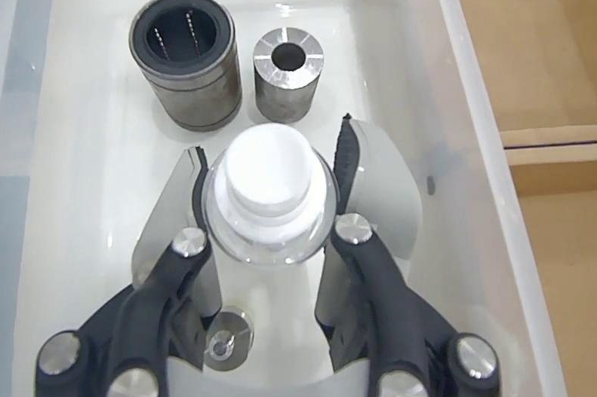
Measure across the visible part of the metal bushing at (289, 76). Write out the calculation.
Actual size ≈ 3.5 cm
Endpoints: (254, 76), (321, 76)
Size in pixels = 321 − 254 = 67 px
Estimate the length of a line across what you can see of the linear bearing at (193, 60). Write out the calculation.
Actual size ≈ 4.6 cm
Endpoints: (139, 67), (236, 56)
Size in pixels = √((236 − 139)² + (67 − 56)²) = 98 px
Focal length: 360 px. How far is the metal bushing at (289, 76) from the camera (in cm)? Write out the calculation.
Depth = focal length × actual size / size in pixels = 360 × 3.5 / 67 = 18.8 cm
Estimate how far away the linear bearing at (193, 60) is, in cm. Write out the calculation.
Depth = focal length × actual size / size in pixels = 360 × 4.6 / 98 = 16.9 cm
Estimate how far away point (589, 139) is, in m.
0.168
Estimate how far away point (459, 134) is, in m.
0.147
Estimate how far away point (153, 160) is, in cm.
22.7
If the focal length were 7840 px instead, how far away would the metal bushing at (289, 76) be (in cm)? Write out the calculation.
Depth = focal length × actual size / size in pixels = 7840 × 3.5 / 67 = 409.6 cm
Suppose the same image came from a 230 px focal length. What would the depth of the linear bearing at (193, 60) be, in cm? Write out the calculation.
Depth = focal length × actual size / size in pixels = 230 × 4.6 / 98 = 10.8 cm
